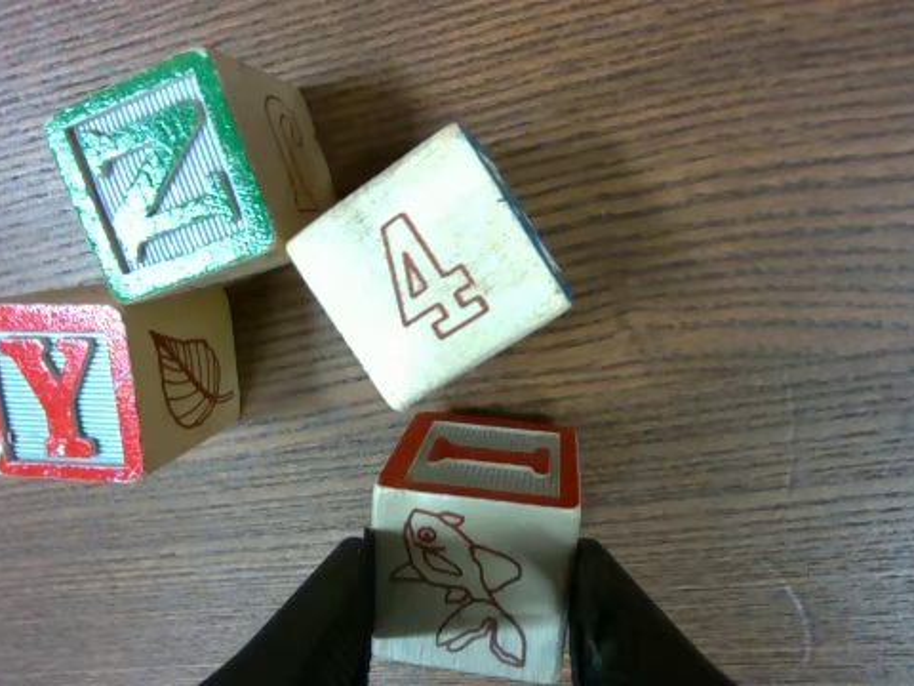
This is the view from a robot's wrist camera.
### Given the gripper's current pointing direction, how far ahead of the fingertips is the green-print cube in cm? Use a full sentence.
In the gripper's forward direction, the gap from the tips to the green-print cube measures 1.9 centimetres.

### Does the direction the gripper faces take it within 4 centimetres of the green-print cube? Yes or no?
No.

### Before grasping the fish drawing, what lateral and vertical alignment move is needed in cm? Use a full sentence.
The alignment correction needed for the fish drawing in the end effector's frame is 0.3 centimetres to the left and 0.5 centimetres up.

